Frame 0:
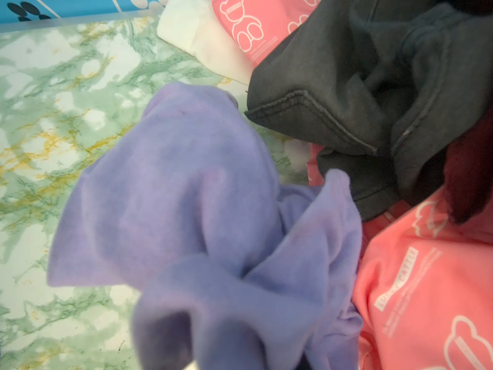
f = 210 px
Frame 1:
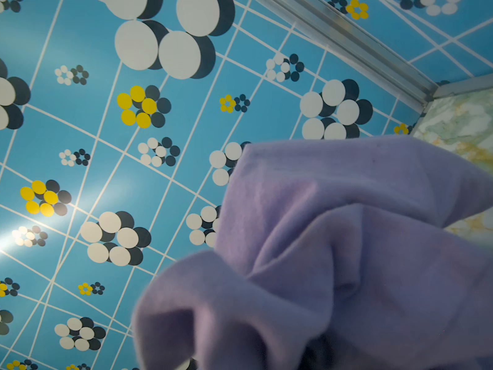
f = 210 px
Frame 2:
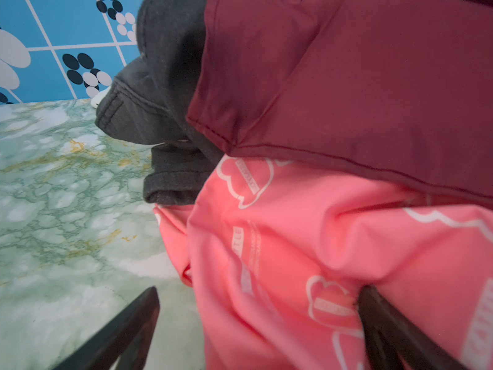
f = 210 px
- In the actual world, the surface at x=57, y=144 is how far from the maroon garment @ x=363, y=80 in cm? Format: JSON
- {"answer_cm": 38.4}
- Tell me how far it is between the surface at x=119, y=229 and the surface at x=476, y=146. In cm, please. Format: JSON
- {"answer_cm": 26.0}
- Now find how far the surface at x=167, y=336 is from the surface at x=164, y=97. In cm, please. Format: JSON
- {"answer_cm": 15.1}
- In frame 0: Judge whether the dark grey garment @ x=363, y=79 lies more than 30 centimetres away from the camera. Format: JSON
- {"answer": false}
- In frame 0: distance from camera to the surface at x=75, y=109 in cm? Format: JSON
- {"answer_cm": 30.1}
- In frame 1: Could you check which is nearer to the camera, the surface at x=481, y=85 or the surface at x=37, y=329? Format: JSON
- {"answer": "surface at x=481, y=85"}
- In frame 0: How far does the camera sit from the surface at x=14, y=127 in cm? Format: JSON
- {"answer_cm": 30.5}
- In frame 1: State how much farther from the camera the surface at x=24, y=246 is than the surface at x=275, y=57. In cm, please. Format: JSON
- {"answer_cm": 9.3}
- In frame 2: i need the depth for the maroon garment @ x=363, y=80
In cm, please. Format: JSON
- {"answer_cm": 8.8}
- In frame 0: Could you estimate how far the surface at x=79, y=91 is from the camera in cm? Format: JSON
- {"answer_cm": 30.4}
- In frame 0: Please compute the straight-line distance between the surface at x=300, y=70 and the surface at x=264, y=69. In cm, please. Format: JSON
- {"answer_cm": 3.9}
